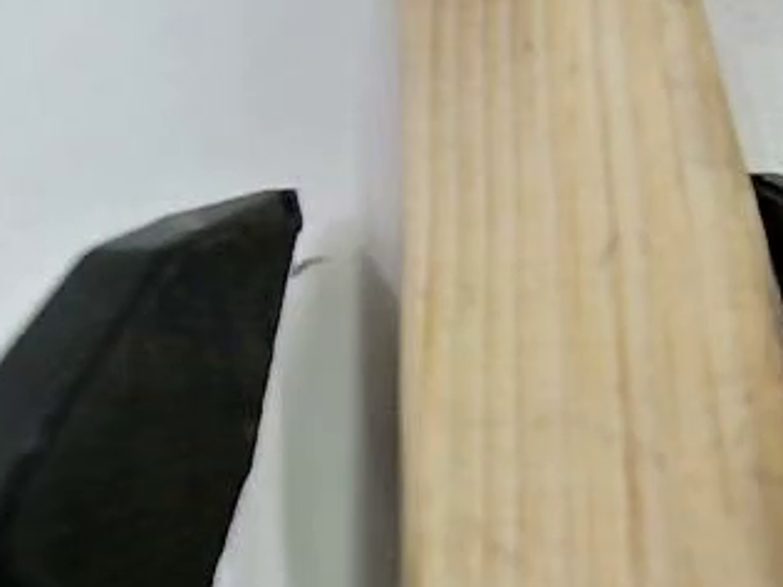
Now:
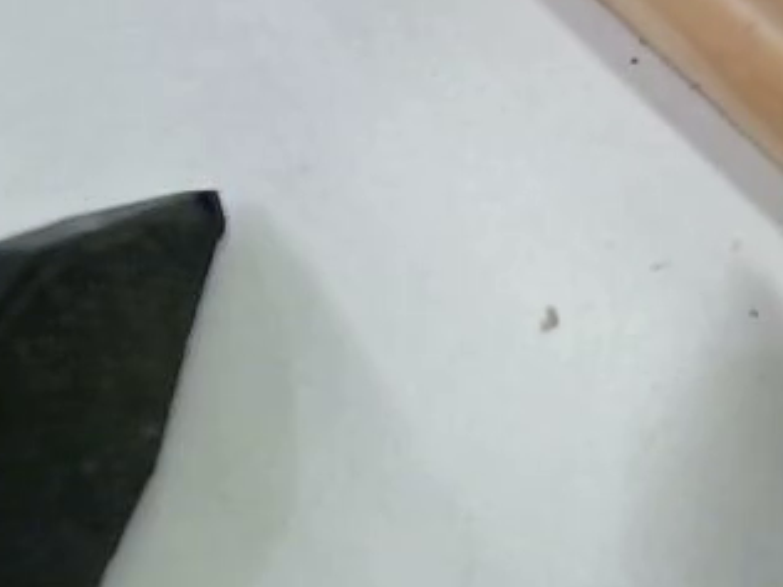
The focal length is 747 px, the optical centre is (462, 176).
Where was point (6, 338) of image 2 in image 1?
on the gripper
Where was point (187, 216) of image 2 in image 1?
on the gripper
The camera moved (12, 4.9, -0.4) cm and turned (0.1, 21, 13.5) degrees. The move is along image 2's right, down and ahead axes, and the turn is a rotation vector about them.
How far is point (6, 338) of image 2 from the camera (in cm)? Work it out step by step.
Match in image 1: it moves with the camera, so can't triangulate
Depth by eye ≈ 6.0 cm
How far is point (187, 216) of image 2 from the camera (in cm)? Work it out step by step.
Match in image 1: it moves with the camera, so can't triangulate
Depth by eye ≈ 8.6 cm
